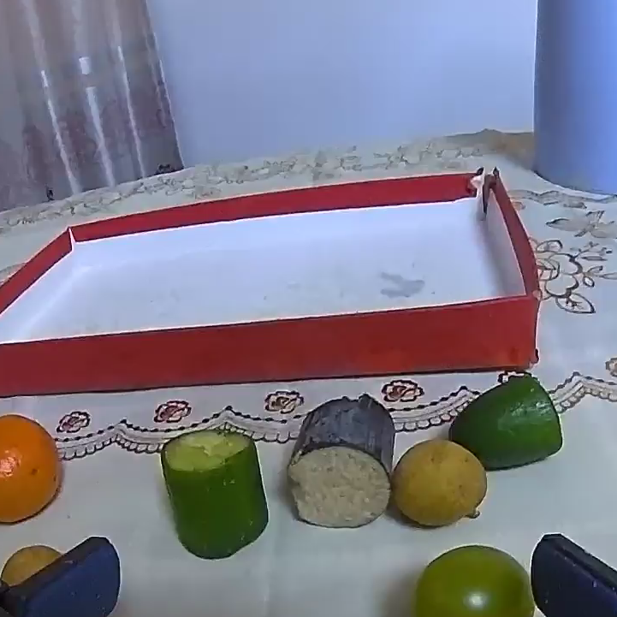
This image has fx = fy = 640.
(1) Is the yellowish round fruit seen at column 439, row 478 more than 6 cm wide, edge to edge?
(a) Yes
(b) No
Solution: b
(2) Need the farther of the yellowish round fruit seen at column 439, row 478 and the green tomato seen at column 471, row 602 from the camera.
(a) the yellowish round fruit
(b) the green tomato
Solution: a
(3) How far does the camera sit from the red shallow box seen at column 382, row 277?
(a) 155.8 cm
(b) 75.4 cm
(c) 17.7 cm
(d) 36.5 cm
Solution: d
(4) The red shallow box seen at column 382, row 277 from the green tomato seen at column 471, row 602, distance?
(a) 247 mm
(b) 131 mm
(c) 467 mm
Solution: a
